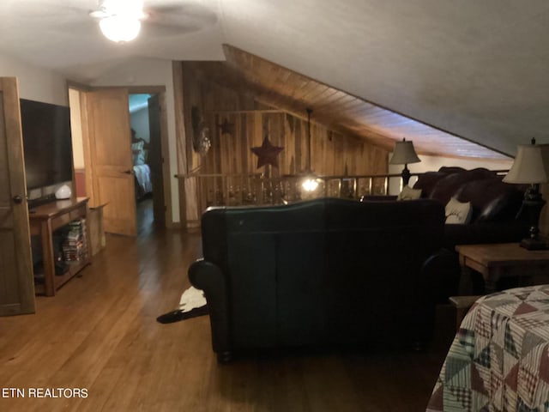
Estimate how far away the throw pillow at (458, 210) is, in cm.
352.5
